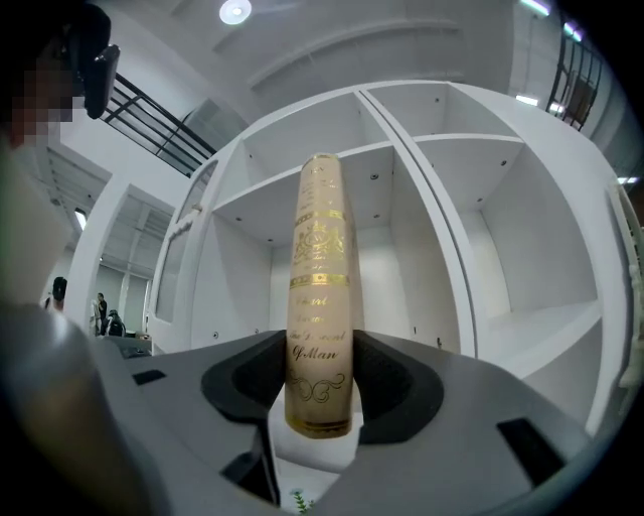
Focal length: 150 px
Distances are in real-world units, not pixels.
**For the log: distance between the spot at pixel [435, 245] and the spot at pixel [256, 270]?**
0.428 m

**Tell me how far into the scene the spot at pixel [435, 245] sits, measured from the camera.**
0.144 m

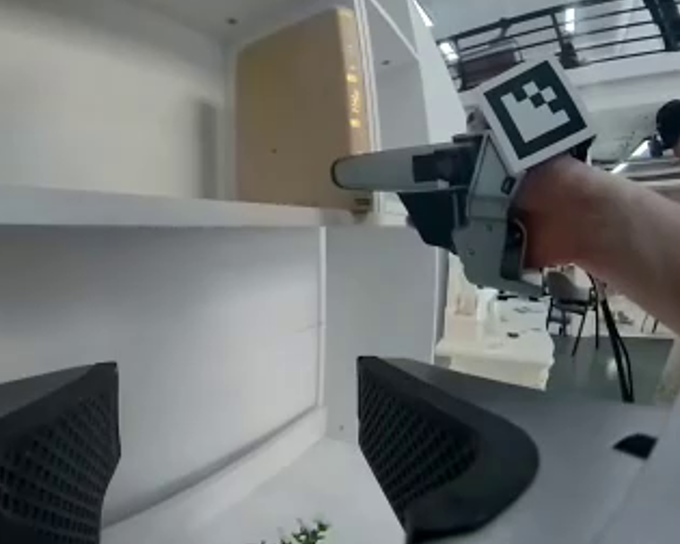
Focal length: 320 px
**For the log: distance between the spot at pixel [329, 430] and the spot at pixel [335, 124]?**
0.734 m

**Tell me how far into the scene the spot at pixel [495, 417] sits, measured from the camera.**
0.062 m

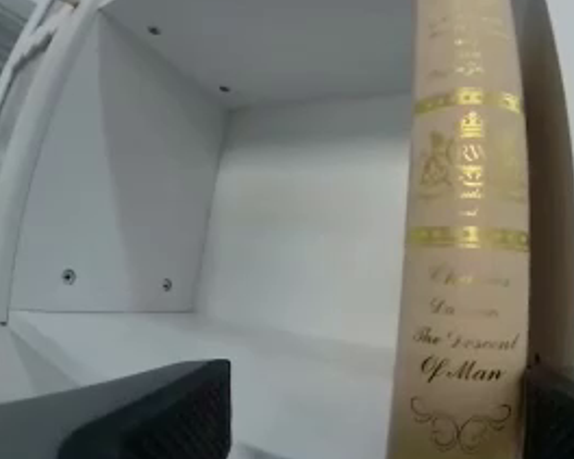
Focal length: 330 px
**For the log: distance between the spot at pixel [194, 388] and the spot at pixel [170, 266]?**
0.378 m

**Tell me how far into the scene the spot at pixel [283, 185] sits, measured from the camera.**
0.436 m

